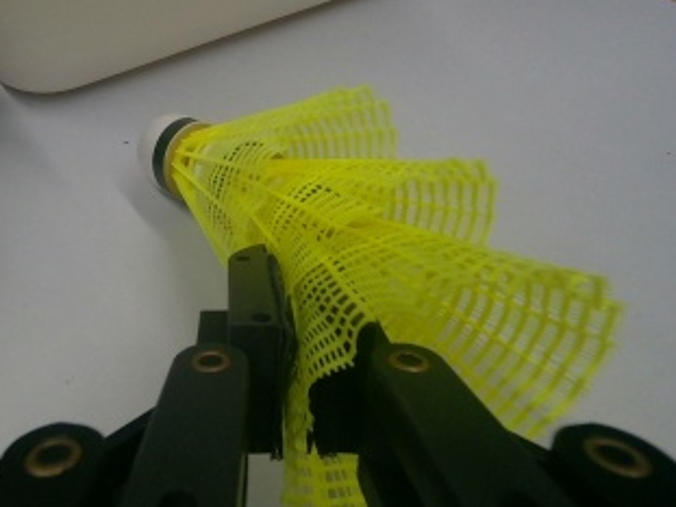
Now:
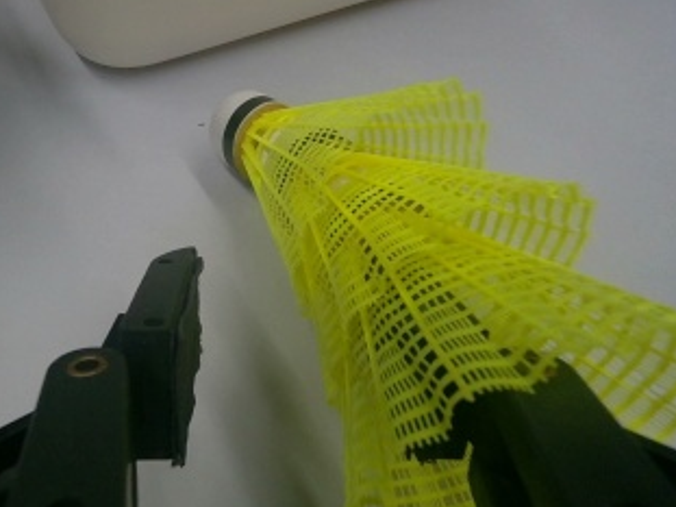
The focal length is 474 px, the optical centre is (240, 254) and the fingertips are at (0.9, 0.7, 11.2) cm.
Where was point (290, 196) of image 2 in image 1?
[228, 199]
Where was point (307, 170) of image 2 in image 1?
[242, 174]
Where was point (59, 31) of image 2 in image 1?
out of view
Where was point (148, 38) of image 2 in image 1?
[69, 63]
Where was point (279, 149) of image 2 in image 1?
[212, 158]
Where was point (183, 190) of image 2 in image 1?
[115, 210]
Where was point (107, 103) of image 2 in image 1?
[34, 129]
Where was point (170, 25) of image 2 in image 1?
[89, 49]
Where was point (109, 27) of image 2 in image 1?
[30, 54]
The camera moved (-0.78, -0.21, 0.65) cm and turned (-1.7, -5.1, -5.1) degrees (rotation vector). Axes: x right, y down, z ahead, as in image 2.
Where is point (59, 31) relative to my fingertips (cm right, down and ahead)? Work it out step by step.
Same point in image 1: out of view, so can't triangulate
Depth by eye ≈ 19.4 cm
Right of the camera = (x - centre x) × depth / focal length = (59 - 240) × 19.4 / 474 = -7.4 cm
Down from the camera = (y - centre y) × depth / focal length = (31 - 254) × 19.4 / 474 = -9.1 cm
From the fingertips = (right, down, depth) - fingertips = (-7.4, -9.1, 19.4) - (0.9, 0.7, 11.2) = (-8.3, -9.8, 8.2) cm
Is that point where the fingertips would close? no
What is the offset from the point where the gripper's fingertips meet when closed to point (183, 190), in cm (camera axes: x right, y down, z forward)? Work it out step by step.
Same point in image 1: (115, 210)
Lens distortion: small
With the camera's turn undone = (115, 210) rotated by (1.7, 5.1, 5.1) degrees = (164, 188)
Parallax in x = 164 - 183 = -19 px
Pixels from centre = 164 - 240 = -76 px
Depth = (focal length × move right - pixels from centre × move ahead) / parallax = (474 × (-0.78) - (-76) × 0.65) / (-19) = (-369.72 - (-49.4)) / (-19) = -320.32 / (-19) = 16.9 cm
Right of the camera = (x - centre x) × depth / focal length = (183 - 240) × 16.9 / 474 = -2.0 cm
Down from the camera = (y - centre y) × depth / focal length = (190 - 254) × 16.9 / 474 = -2.3 cm
From the fingertips = (right, down, depth) - fingertips = (-2.0, -2.3, 16.9) - (0.9, 0.7, 11.2) = (-2.9, -3.0, 5.7) cm
Is that point where the fingertips would close? no
